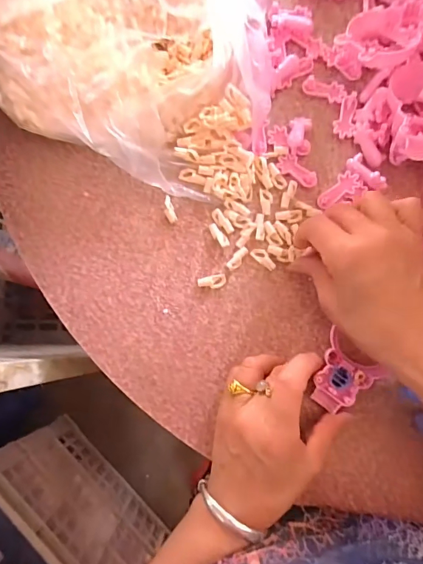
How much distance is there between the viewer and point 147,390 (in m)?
0.340

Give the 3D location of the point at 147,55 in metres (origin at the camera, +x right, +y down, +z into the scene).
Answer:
(-0.056, -0.201, 0.347)

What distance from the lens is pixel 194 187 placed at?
35.7cm

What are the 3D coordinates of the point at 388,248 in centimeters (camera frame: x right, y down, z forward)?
(11.4, -2.1, 25.3)

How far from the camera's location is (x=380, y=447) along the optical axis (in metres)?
0.332

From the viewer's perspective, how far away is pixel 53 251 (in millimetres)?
355

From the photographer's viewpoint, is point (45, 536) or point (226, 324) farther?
point (45, 536)

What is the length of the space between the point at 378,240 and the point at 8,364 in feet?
0.953

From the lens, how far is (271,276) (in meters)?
0.350

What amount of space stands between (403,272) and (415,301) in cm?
2.1

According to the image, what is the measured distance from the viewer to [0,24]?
320 mm

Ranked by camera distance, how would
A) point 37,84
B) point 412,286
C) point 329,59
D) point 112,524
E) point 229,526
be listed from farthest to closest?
point 112,524, point 329,59, point 37,84, point 229,526, point 412,286

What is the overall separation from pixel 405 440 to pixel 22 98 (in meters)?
0.432

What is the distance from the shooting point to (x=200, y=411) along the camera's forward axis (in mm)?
337

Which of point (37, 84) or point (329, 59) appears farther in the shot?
point (329, 59)

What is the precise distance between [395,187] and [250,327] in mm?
187

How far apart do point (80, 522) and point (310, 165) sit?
2.703 ft

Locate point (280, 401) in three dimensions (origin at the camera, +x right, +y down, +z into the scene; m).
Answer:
(0.047, 0.081, 0.266)

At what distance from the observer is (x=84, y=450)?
103.1cm

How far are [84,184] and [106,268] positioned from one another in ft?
0.270

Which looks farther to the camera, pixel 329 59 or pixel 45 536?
pixel 45 536

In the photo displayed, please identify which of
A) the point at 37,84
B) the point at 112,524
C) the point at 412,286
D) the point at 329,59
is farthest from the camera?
the point at 112,524

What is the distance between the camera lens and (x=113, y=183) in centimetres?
36.4
